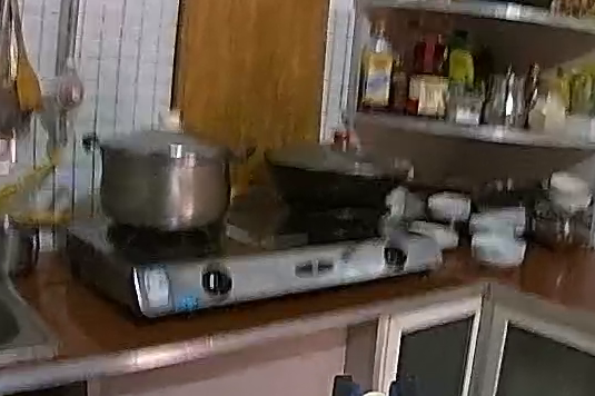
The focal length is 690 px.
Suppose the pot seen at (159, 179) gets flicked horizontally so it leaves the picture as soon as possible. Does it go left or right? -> left
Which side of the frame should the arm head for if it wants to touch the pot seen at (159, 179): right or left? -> left
